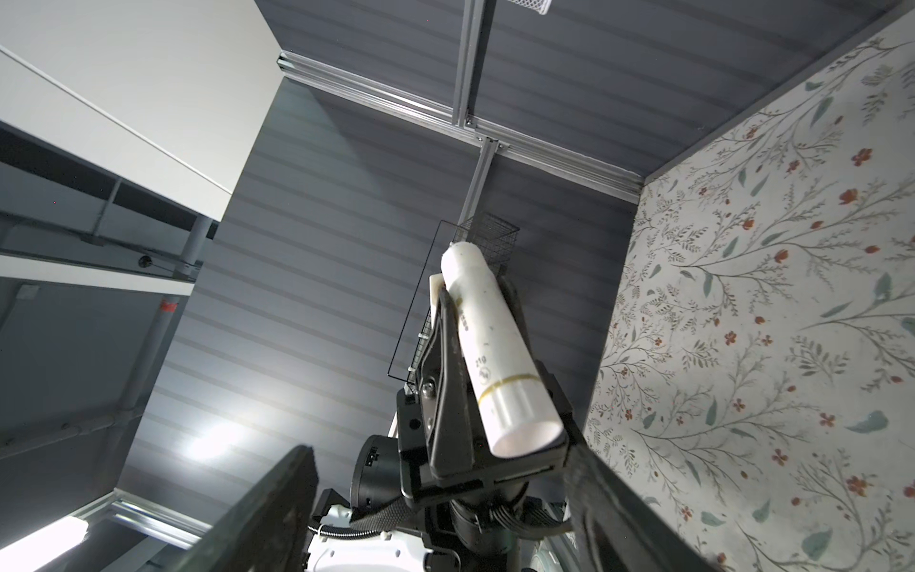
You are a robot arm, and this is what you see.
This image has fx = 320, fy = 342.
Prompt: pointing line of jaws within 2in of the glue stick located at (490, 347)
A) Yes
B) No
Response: A

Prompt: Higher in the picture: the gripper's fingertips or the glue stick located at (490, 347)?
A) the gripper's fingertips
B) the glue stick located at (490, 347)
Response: B

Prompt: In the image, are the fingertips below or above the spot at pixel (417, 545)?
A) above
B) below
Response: A

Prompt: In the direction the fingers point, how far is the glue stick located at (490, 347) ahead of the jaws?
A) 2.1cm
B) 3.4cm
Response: B

